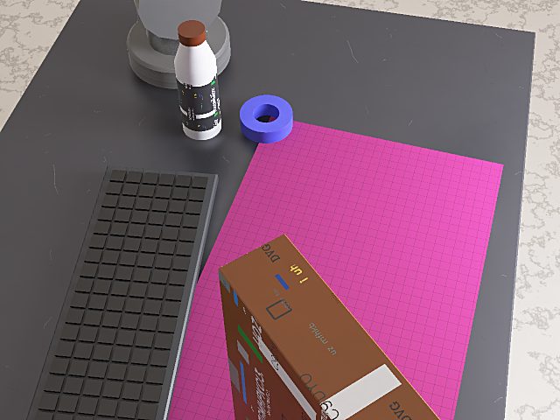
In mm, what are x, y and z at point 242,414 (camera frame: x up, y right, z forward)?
(-172, -31, 738)

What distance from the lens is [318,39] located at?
3.869 ft

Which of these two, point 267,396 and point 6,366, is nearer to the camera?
point 267,396

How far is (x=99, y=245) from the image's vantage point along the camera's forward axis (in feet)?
3.088

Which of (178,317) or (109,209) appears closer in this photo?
(178,317)

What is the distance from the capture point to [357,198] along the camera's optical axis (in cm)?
100.1

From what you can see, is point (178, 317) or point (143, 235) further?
point (143, 235)

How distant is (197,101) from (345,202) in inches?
8.12

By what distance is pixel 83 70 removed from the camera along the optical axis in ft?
3.760

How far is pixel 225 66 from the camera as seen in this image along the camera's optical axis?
44.80 inches

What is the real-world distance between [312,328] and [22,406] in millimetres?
401

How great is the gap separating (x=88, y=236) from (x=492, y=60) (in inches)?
22.40

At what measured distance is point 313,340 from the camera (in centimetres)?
56.1

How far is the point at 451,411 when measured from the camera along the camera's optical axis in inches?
32.79

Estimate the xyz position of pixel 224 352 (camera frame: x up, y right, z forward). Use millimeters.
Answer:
(-142, -55, 876)

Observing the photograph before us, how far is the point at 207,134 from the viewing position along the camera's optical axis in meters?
1.058

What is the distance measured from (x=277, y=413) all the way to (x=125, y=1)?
77.7 cm
